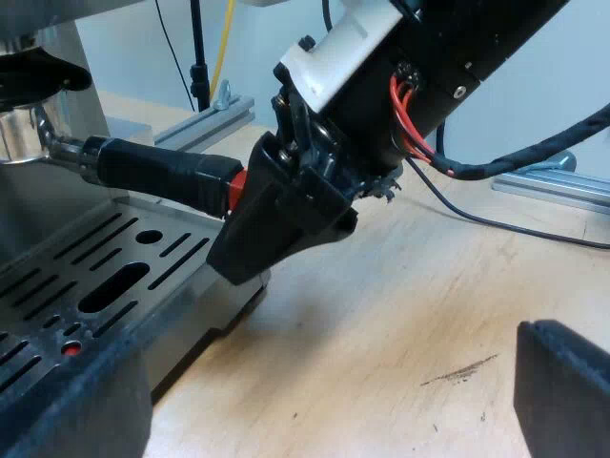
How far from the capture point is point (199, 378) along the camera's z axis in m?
0.38

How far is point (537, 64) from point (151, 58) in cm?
78.2

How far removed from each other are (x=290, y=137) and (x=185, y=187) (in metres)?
0.07

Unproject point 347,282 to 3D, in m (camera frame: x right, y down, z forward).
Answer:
(0.028, 0.032, 0.471)

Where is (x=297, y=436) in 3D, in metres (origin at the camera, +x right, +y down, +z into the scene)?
(-0.009, 0.114, 0.343)

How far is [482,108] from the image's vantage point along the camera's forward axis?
1.15 meters

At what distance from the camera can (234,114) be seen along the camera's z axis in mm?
722

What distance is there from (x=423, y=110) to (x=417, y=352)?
0.668 feet

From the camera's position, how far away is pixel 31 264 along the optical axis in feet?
1.27

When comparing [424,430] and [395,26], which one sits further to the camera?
[424,430]

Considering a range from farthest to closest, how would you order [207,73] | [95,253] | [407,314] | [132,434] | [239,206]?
[207,73] → [407,314] → [95,253] → [239,206] → [132,434]

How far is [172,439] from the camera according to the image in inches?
13.36

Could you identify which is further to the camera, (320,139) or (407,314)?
(407,314)

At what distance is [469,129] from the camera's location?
1186 mm

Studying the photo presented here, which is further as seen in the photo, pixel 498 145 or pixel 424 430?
pixel 498 145

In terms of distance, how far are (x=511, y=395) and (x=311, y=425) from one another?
0.13 m

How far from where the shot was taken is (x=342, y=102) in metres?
0.25

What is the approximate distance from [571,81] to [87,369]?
3.599 ft

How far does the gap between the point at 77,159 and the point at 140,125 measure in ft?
0.79

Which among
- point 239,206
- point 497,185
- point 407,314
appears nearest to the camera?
point 239,206

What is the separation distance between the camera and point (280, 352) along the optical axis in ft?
1.32

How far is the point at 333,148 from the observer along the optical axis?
0.833 feet

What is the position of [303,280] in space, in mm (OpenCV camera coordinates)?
(-8, 30, 472)
